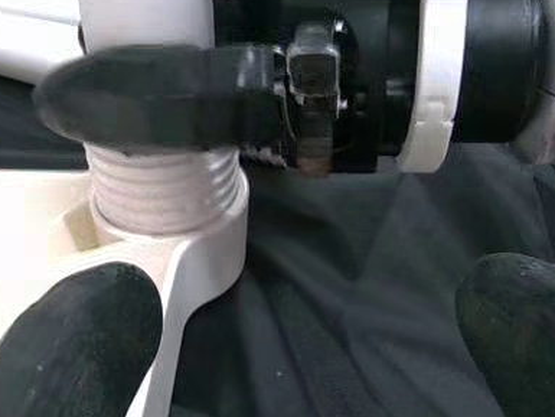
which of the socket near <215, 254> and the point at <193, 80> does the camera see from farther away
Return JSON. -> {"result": "socket near <215, 254>"}
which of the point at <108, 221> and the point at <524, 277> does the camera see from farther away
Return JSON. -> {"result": "point at <108, 221>"}
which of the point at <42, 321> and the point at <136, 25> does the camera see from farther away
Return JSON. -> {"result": "point at <136, 25>"}
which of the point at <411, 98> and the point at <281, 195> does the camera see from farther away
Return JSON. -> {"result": "point at <281, 195>"}
